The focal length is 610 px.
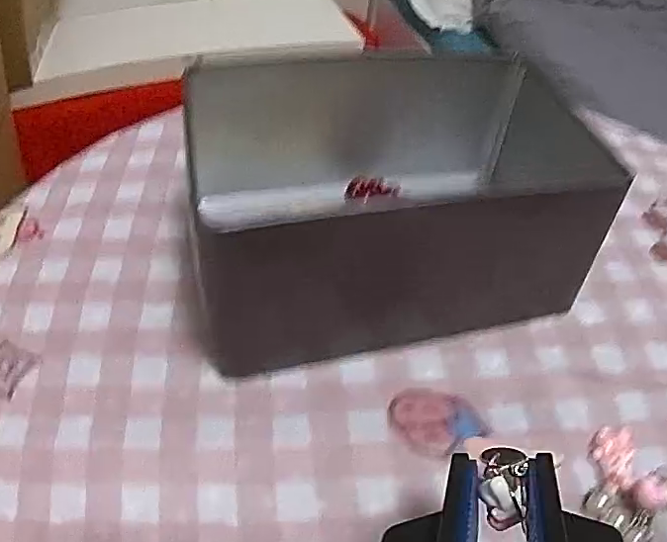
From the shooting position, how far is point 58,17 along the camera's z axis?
1184 millimetres

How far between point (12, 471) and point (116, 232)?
0.357 ft

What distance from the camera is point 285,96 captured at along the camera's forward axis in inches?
9.24

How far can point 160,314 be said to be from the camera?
0.718ft

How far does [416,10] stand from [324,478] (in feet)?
3.735

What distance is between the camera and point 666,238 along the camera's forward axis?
272 millimetres

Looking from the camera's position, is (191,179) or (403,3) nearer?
(191,179)

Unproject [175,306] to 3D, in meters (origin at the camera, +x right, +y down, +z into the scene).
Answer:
(-0.059, 0.012, 0.222)

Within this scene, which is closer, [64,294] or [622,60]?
[64,294]

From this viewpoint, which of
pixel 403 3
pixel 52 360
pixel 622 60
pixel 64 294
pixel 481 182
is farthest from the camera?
pixel 403 3

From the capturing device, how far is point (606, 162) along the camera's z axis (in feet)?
0.654

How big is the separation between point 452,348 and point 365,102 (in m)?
0.106

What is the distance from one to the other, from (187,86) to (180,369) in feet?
0.316

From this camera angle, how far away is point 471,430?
191 mm

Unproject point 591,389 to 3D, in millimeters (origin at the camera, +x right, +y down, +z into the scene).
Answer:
(92, 43, 205)

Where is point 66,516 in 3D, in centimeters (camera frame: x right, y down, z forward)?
(-8.5, 6.9, 16.2)

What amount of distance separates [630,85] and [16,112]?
1039mm

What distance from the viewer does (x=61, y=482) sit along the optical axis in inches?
6.68

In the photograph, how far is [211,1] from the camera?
1.256 m

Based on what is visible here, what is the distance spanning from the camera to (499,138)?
27.1 cm

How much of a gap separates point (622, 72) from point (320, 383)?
911mm

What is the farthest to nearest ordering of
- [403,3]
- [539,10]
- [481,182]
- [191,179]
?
[403,3]
[539,10]
[481,182]
[191,179]
